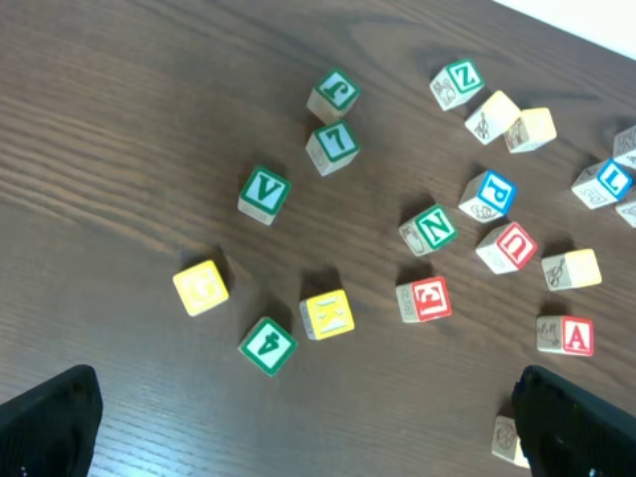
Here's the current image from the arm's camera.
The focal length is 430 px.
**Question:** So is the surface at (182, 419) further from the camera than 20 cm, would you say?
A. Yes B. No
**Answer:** A

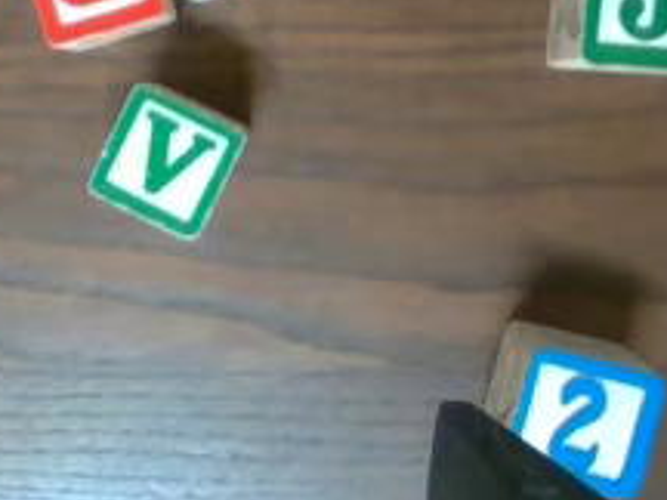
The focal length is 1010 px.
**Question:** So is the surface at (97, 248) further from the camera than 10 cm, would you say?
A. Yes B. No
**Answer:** A

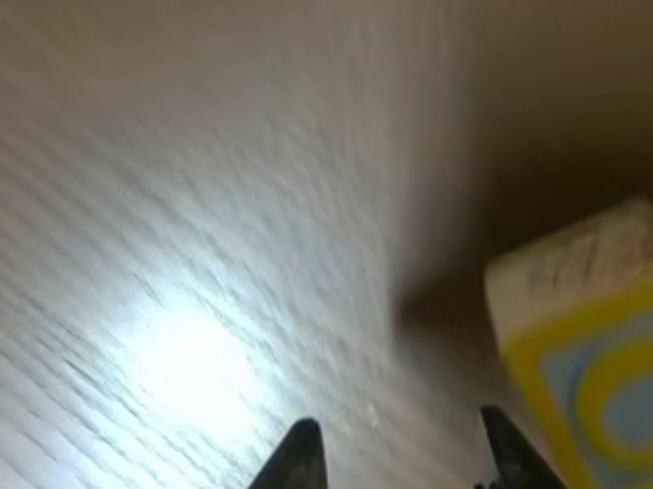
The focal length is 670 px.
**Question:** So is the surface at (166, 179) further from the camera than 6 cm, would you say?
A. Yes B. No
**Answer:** A

